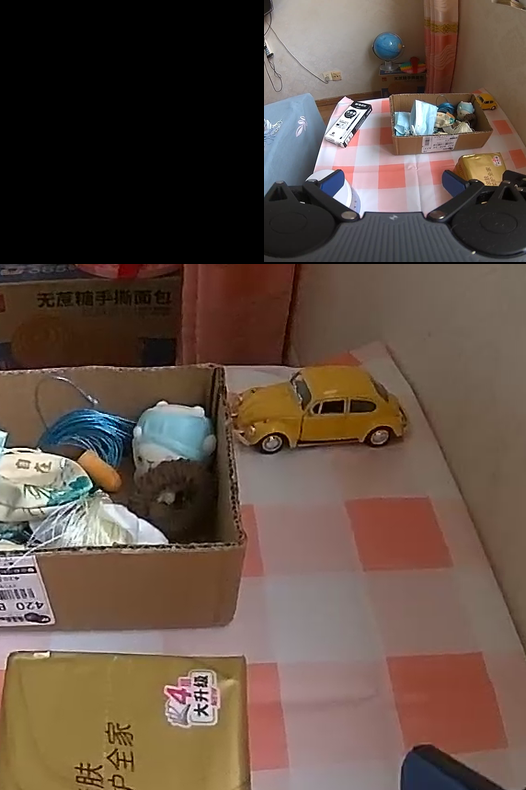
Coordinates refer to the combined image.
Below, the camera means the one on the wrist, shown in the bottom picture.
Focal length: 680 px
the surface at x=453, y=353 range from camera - 45 cm
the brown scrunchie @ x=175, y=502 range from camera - 36 cm
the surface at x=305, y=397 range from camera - 43 cm
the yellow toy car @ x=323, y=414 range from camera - 44 cm
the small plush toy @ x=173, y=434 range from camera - 36 cm
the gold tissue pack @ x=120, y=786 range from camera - 22 cm
